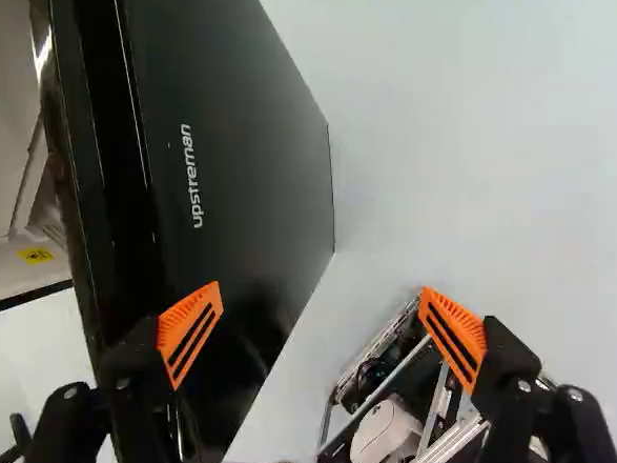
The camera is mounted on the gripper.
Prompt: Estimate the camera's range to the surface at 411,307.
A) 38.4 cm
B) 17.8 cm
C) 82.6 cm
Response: C) 82.6 cm

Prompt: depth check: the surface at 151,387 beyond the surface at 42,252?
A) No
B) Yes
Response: A) No

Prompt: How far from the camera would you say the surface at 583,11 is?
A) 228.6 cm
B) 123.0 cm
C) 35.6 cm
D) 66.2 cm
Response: D) 66.2 cm

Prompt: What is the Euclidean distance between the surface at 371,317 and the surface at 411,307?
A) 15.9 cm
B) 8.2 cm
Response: A) 15.9 cm

